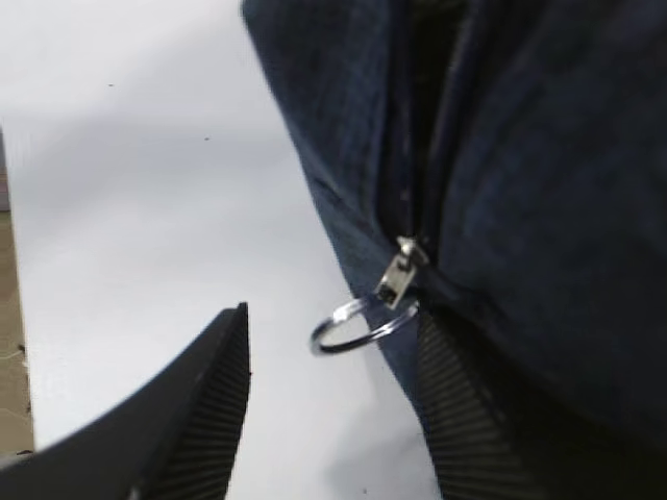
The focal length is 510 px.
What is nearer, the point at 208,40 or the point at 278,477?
the point at 278,477

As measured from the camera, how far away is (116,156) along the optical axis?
297mm

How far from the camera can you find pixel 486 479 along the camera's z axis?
2.97 inches

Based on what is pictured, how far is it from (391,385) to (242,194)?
126 millimetres

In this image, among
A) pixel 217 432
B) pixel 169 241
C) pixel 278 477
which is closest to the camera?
pixel 217 432

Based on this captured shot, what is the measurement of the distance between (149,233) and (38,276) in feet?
0.190

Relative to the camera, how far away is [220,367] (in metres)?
0.093

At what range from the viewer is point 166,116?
1.009ft

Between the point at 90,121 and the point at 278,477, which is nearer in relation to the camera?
the point at 278,477

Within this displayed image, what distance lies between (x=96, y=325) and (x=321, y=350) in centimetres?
10.8

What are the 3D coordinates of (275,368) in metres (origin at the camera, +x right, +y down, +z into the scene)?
(-0.025, 0.057, 0.212)

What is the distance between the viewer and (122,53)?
1.124 feet

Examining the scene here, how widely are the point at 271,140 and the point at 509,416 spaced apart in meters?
0.229

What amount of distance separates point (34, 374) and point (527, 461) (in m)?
0.230

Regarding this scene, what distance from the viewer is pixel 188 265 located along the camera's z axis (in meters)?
0.249

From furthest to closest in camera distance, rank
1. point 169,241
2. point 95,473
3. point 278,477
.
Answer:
point 169,241 → point 278,477 → point 95,473

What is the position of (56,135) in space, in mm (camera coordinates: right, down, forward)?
(-170, -58, 313)

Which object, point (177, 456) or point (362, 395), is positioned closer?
point (177, 456)

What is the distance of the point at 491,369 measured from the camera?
0.088m

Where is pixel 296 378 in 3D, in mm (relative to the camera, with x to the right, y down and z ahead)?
(-16, 60, 208)

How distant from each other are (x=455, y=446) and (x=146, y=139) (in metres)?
0.264

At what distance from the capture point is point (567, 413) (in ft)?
0.247

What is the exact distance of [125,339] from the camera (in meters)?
0.232
